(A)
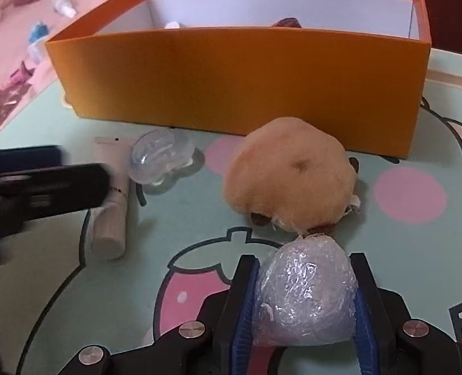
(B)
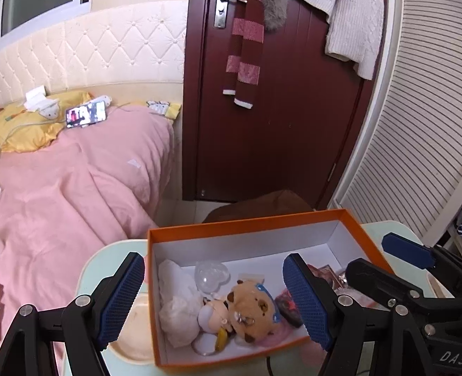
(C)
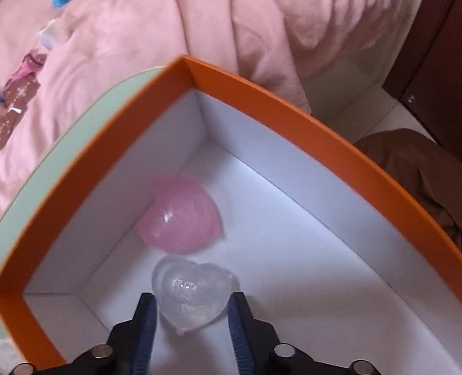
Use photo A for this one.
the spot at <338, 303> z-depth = 9.2 cm.
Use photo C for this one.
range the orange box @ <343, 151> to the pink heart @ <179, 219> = 8.2 cm.
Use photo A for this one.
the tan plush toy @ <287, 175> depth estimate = 12.7 cm.
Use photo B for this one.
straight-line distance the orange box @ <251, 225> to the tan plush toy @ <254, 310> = 9.3 cm.
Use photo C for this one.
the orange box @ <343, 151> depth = 7.7 cm.
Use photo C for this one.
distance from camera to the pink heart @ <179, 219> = 12.6 cm.
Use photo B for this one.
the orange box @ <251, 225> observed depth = 21.9 cm.
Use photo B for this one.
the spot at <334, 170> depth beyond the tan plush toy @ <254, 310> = 86.3 cm.
